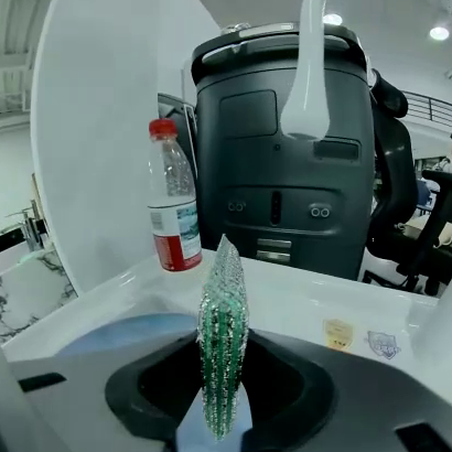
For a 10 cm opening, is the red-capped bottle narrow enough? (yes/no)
Yes
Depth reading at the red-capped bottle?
18.6 cm
